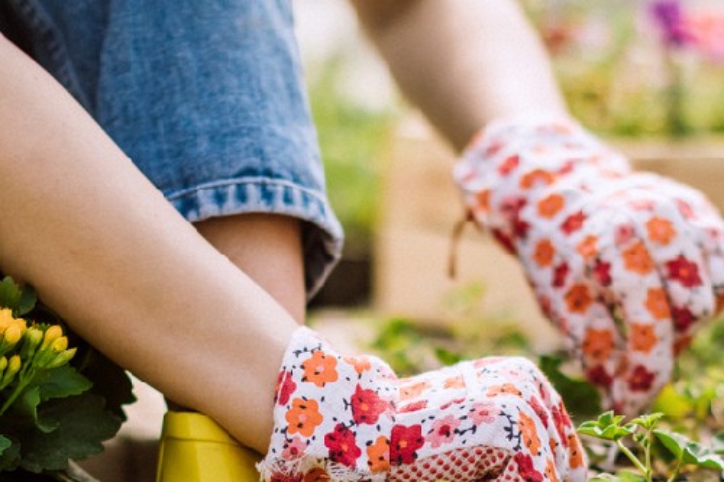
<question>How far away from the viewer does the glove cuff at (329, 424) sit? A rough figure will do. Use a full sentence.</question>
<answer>The glove cuff at (329, 424) has a depth from the camera of 1.3 m.</answer>
